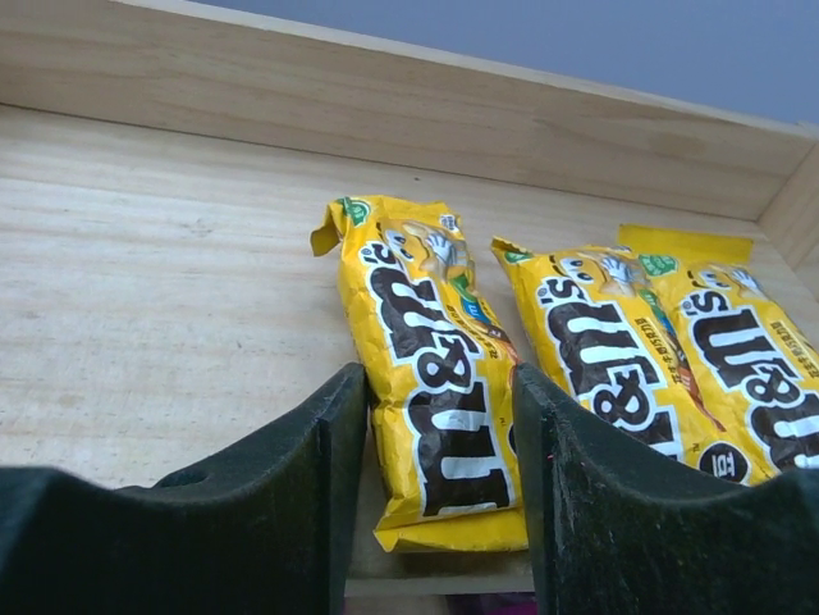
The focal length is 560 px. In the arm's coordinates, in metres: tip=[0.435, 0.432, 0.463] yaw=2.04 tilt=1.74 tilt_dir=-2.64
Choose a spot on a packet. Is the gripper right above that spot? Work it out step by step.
Packet: at (433, 342)
Going straight down, the gripper lands at: (439, 373)
Gap right in the image ≈ -0.004 m
Gap up in the image ≈ -0.001 m
Image right, in the arm's axes = (cos(yaw), sin(yaw)) = (cos(2.04), sin(2.04)) = (-0.452, 0.892)
Image up, in the arm's axes = (-sin(yaw), cos(yaw)) = (-0.892, -0.452)
Move = gap right × image right + gap up × image up = -0.004 × (-0.452, 0.892) + (-0.001) × (-0.892, -0.452) = (0.003, -0.003) m
Target = tip + move = (0.435, 0.432) + (0.003, -0.003) = (0.438, 0.429) m
Distance to move = √(0.003² + (-0.003)²) = 0.004 m
Lined up (within 0.02 m)? 0.004 < 0.02, so yes
